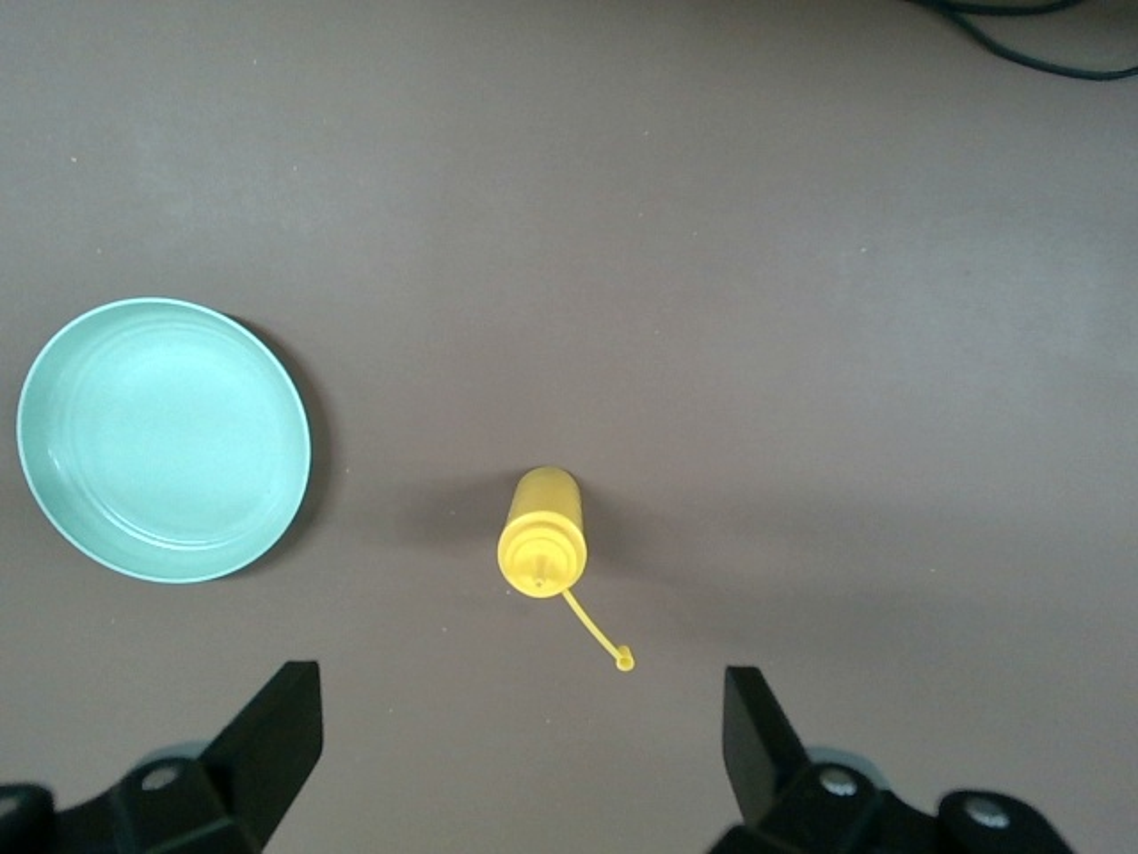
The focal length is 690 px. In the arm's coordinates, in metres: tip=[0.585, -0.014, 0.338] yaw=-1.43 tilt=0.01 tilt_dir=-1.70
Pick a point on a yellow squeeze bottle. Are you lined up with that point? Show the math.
Yellow squeeze bottle: pixel (543, 552)
Spot straight below the gripper: (548, 457)
Gap right in the picture ≈ -0.001 m
Gap up in the picture ≈ -0.026 m
Picture right, in the arm's axes = (cos(yaw), sin(yaw)) = (cos(-1.43), sin(-1.43)) = (0.140, -0.990)
Picture up, in the arm's axes = (-sin(yaw), cos(yaw)) = (0.990, 0.140)
Move = gap right * picture right + gap up * picture up = -0.001 * (0.140, -0.990) + (-0.026) * (0.990, 0.140) = (-0.026, -0.003) m
Target = tip + move = (0.585, -0.014) + (-0.026, -0.003) = (0.559, -0.017) m
Length of the move = sqrt((-0.026)^2 + (-0.003)^2) = 0.026 m
Lined up (within 0.02 m)? 0.026 >= 0.02, so no
